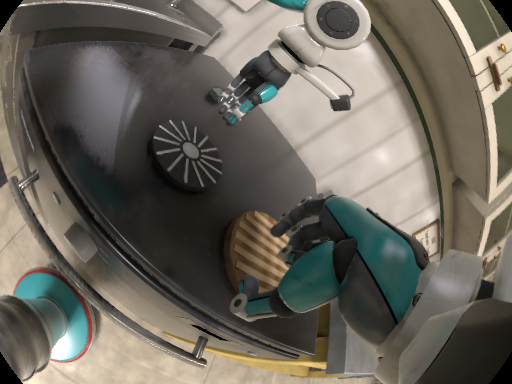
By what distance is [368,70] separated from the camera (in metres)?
0.44

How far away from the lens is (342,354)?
206mm

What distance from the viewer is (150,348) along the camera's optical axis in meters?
0.54

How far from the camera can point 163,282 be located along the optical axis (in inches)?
4.91

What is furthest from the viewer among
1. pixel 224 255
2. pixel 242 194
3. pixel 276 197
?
pixel 276 197

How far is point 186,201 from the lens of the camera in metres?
0.18

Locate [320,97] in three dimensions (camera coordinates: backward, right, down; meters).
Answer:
(-0.546, 0.224, -0.328)

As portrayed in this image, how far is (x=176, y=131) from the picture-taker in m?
0.20

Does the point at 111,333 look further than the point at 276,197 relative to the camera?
Yes

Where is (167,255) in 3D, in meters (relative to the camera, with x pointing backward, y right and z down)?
(-0.132, -0.073, 0.053)

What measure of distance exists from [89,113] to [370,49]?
748 mm

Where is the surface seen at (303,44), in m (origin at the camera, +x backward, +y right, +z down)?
(-0.118, 0.041, -0.128)

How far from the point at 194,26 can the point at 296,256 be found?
0.68 m

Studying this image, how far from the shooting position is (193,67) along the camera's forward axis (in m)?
0.34

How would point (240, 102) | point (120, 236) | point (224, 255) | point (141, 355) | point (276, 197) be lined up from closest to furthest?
point (120, 236)
point (224, 255)
point (240, 102)
point (276, 197)
point (141, 355)

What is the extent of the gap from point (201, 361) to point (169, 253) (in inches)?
9.60

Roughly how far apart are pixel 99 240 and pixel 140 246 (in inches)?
1.91

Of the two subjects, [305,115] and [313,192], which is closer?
[313,192]

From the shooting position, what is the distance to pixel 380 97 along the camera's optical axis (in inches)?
18.85

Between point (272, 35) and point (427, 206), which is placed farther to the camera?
point (427, 206)

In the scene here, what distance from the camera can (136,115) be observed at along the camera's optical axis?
6.54 inches

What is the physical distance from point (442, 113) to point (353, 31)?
708mm

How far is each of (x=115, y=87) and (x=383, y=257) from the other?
0.28 m
